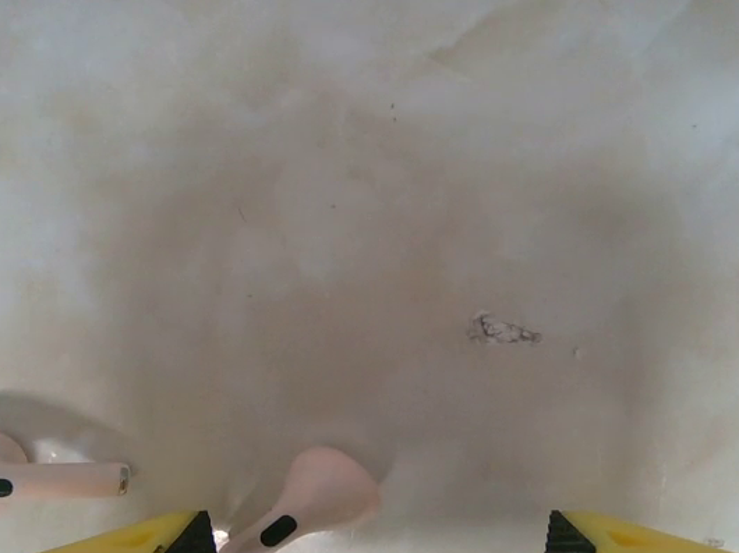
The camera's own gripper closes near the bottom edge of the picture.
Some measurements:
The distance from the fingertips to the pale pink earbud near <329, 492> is 0.012 m.
